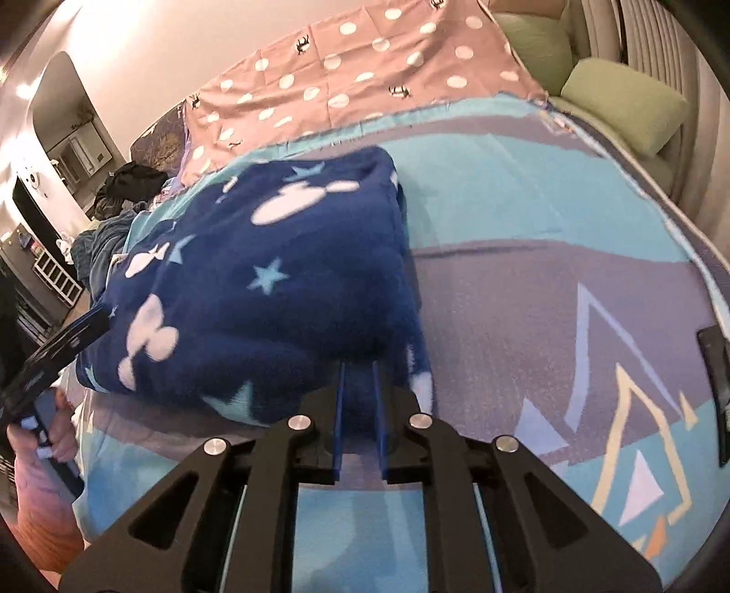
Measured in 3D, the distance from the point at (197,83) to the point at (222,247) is 146 centimetres.
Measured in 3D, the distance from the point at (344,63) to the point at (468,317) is 112 centimetres.
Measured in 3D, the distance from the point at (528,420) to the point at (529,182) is 25 centimetres.
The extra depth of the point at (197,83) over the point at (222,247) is 73 centimetres.
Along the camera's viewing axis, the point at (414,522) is 10 centimetres out.
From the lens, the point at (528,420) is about 11 centimetres away.
